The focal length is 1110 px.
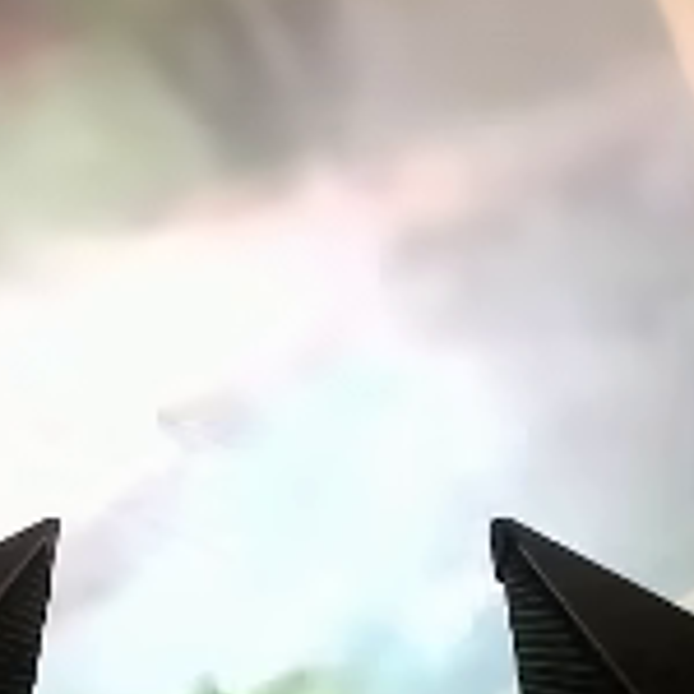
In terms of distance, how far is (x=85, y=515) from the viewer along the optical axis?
0.373 metres

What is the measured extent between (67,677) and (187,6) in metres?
0.242

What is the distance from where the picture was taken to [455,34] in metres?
0.445

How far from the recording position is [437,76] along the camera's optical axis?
0.440 m

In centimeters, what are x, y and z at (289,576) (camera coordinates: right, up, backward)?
(-2.0, -8.1, -39.3)

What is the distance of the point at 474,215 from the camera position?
0.429m

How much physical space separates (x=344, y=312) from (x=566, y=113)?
129mm

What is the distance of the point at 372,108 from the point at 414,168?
2.9 cm

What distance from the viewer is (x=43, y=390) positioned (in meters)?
0.373

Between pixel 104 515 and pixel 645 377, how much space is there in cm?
21.6

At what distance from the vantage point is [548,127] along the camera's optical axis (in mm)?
452

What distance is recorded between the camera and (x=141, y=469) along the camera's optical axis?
38.0 cm

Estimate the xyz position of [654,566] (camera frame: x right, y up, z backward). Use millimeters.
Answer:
(119, -86, -440)

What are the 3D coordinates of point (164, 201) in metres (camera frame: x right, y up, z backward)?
(-0.065, 0.052, -0.392)

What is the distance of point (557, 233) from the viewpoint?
0.439 metres

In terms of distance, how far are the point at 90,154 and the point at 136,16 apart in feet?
0.179

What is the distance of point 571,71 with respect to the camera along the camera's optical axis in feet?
1.503

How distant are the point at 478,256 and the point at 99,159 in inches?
5.75
